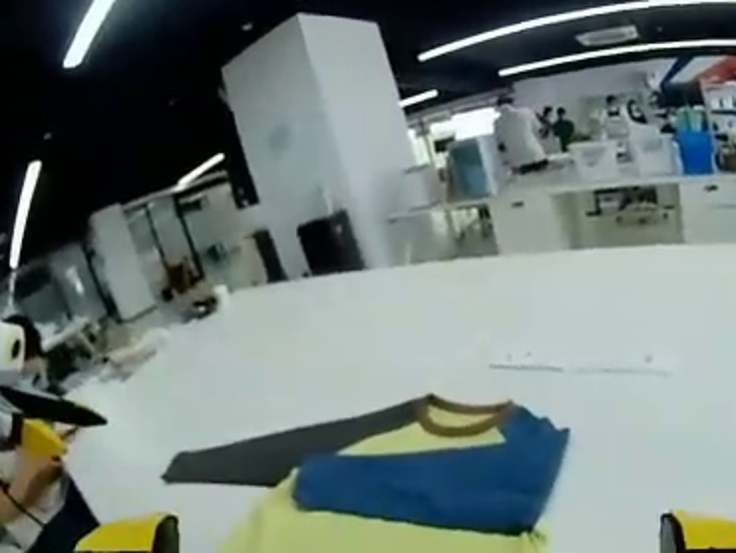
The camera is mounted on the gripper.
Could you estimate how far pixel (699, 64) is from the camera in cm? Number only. 426.0
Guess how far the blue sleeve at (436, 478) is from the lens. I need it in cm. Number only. 43.6
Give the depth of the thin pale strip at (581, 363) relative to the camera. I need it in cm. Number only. 56.5
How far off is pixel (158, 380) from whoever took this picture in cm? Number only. 114.0
